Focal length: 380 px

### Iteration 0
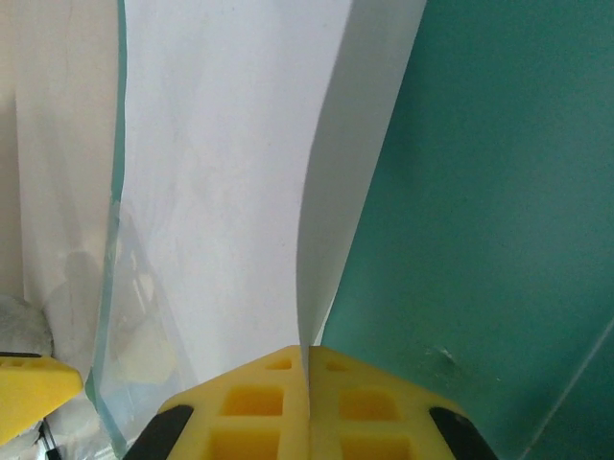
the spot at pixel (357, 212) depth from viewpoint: 10 cm.

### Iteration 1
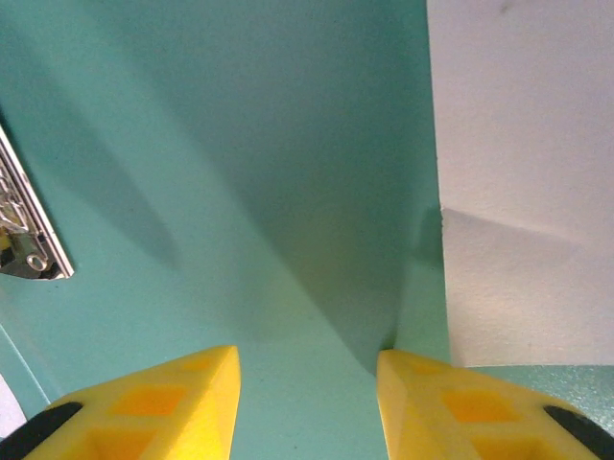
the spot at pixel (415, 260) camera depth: 8 cm.
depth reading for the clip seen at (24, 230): 10 cm.
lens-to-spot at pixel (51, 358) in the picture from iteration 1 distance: 14 cm.
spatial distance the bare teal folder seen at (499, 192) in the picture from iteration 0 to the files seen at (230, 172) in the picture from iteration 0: 9 cm.

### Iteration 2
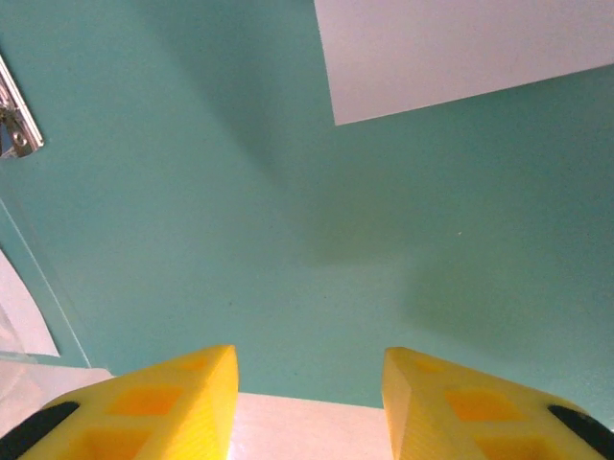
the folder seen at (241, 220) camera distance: 11 cm.
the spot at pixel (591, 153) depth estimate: 7 cm.

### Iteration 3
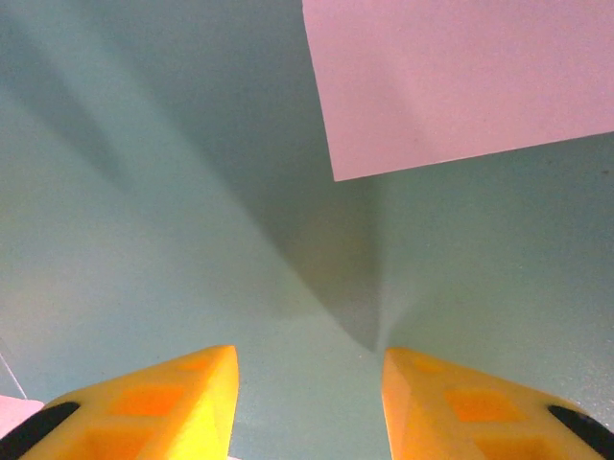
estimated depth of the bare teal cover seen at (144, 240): 11 cm.
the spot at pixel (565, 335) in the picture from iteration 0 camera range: 7 cm.
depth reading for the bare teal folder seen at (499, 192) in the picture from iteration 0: 8 cm.

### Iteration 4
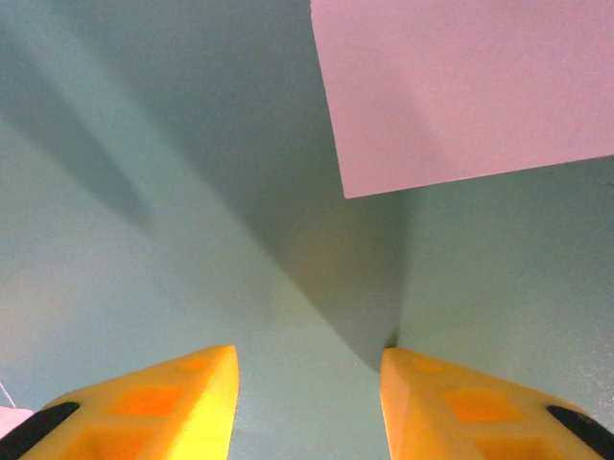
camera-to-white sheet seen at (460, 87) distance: 6 cm.
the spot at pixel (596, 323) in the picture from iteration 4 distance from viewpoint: 7 cm.
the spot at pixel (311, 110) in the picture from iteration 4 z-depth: 7 cm.
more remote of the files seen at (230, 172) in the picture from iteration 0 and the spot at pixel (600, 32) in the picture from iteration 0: The files seen at (230, 172) in the picture from iteration 0.
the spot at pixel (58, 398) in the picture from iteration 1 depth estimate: 15 cm.
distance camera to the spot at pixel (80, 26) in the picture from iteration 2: 11 cm.
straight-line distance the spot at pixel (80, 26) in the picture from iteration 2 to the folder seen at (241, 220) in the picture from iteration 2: 7 cm.
